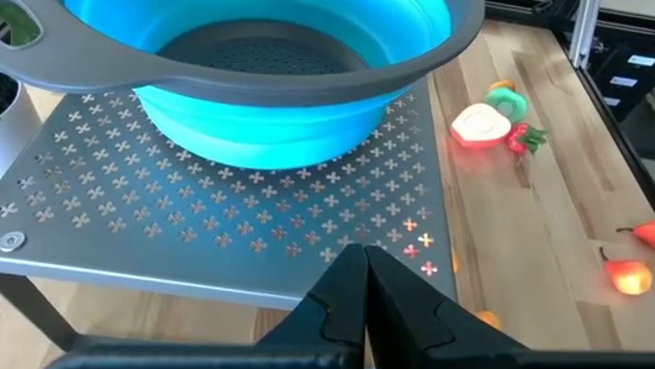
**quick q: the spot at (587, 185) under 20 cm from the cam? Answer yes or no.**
No

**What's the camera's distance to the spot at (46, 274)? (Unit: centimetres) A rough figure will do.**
Roughly 18 cm from the viewpoint.

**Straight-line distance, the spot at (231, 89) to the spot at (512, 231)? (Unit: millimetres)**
~364 mm

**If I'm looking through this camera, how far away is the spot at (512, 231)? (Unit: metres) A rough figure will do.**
0.41 m, roughly.

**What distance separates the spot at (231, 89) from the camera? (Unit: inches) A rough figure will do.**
I'd say 5 in.

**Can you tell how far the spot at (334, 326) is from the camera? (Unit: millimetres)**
Somewhere near 63 mm.

